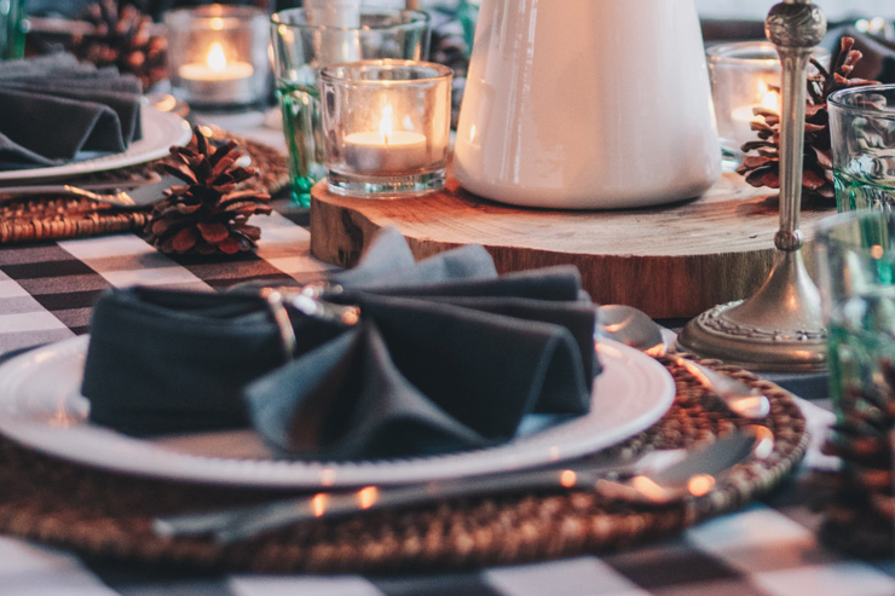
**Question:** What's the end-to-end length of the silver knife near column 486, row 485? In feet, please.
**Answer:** Approximately 0.8 ft.

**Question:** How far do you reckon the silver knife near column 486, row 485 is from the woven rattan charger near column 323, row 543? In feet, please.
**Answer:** Approximately 0.2 ft.

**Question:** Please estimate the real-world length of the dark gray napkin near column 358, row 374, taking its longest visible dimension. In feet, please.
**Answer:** Approximately 0.6 ft.

